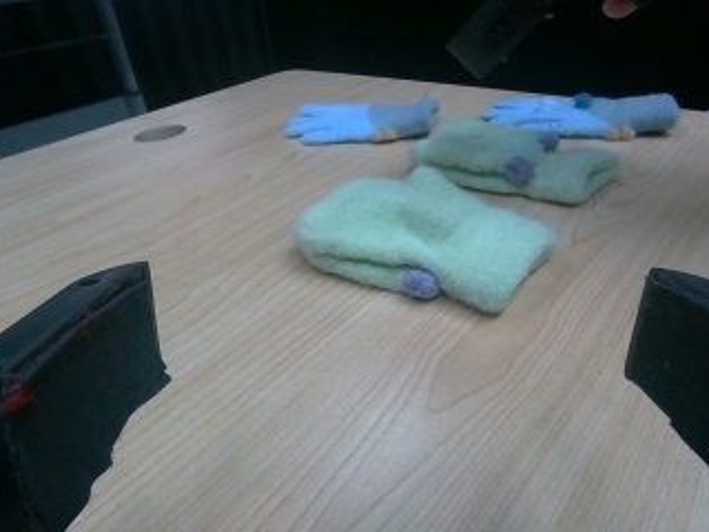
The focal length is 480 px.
(1) What margin of depth does the spot at pixel <251, 448> have over the spot at pixel <32, 342>?
Solution: 9.1 cm
(2) What margin of depth does the spot at pixel <641, 220> have over the spot at pixel <368, 497>?
Solution: 11.5 cm
(3) What margin of depth does the spot at pixel <610, 256> have over the spot at pixel <311, 360>?
Solution: 4.2 cm
(4) What's the spatial distance between the spot at pixel <610, 256> and the spot at pixel <368, 497>?
Solution: 16.5 cm
